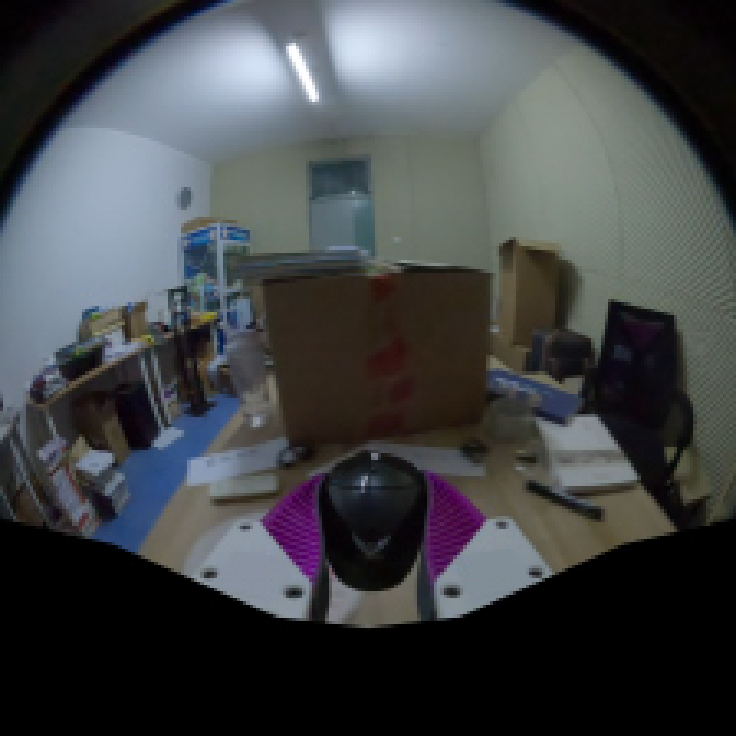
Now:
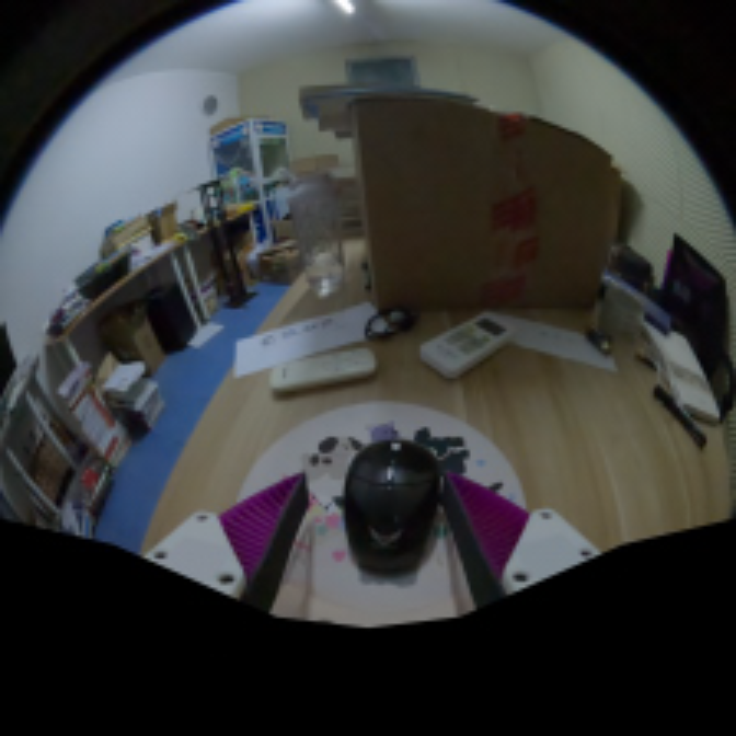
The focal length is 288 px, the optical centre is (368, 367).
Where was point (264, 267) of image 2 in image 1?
[223, 379]
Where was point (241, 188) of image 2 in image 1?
[205, 296]
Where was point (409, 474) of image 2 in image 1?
moved
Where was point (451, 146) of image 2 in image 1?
[332, 316]
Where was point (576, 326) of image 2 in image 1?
[453, 443]
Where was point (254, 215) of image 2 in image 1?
[216, 323]
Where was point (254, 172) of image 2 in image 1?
[218, 281]
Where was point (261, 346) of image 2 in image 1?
[205, 465]
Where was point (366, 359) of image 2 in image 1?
[272, 482]
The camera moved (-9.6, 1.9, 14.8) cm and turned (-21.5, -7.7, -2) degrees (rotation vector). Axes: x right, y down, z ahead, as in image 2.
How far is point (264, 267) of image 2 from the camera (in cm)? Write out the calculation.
Same point in image 1: (223, 379)
Lens distortion: too large to triangulate
Depth ≈ 254.5 cm
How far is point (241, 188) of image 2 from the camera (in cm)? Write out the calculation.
Same point in image 1: (205, 296)
Lens distortion: too large to triangulate
Depth ≈ 251.4 cm
